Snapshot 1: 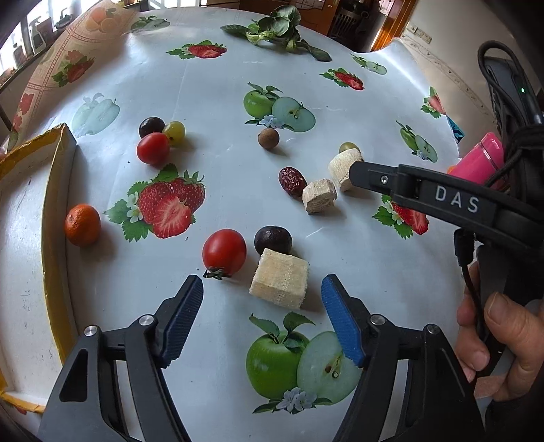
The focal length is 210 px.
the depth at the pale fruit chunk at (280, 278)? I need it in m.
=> 0.123 metres
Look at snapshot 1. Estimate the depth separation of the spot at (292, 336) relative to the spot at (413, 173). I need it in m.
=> 0.045 metres
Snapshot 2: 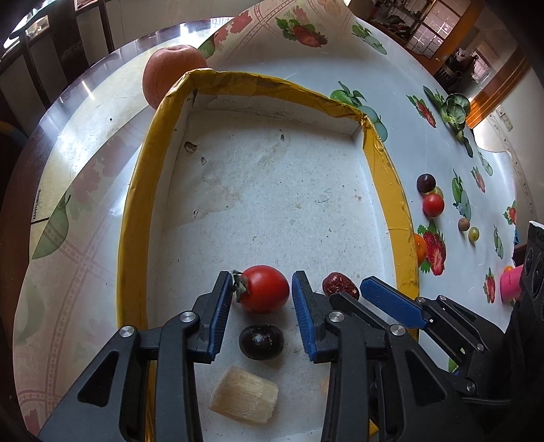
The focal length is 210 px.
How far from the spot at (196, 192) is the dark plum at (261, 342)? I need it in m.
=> 0.111 metres
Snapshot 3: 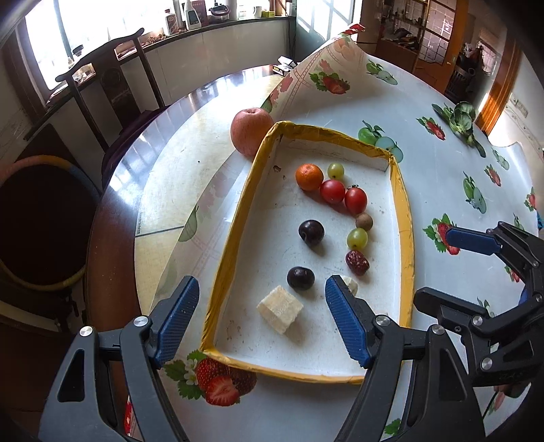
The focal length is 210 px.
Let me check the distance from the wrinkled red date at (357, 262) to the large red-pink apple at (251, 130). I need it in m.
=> 0.213 metres
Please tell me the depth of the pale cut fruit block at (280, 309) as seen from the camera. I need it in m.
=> 0.167 metres
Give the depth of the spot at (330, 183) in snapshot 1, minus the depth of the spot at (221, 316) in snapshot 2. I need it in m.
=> 0.084 metres
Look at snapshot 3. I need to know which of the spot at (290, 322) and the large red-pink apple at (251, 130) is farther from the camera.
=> the large red-pink apple at (251, 130)
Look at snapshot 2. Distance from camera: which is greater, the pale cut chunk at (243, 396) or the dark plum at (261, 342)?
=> the dark plum
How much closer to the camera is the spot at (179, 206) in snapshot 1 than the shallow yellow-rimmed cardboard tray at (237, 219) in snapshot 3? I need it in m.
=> 0.031 metres
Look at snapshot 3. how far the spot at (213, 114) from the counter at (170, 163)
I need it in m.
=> 0.166 metres
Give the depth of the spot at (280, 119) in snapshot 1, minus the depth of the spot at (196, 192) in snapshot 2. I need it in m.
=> 0.077 metres
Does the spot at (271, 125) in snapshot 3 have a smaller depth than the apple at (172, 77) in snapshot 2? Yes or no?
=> no
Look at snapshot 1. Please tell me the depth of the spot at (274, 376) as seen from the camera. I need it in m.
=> 0.115 metres
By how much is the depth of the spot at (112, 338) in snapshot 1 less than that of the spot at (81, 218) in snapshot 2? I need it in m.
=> 0.055 metres
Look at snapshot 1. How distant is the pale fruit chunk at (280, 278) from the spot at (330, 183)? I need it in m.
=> 0.092 metres
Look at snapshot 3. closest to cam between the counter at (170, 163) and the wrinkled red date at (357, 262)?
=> the wrinkled red date
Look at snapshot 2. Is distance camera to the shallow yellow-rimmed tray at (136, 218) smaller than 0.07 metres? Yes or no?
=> no
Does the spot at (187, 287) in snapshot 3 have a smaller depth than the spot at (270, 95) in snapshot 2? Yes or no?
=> yes
